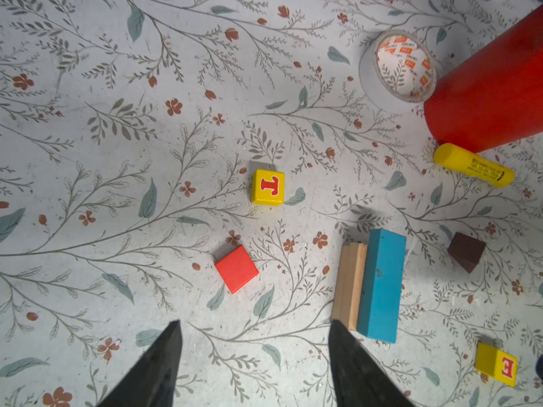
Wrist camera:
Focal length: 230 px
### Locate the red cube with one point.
236,269

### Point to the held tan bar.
no held tan bar visible

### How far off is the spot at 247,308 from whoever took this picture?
21.7 centimeters

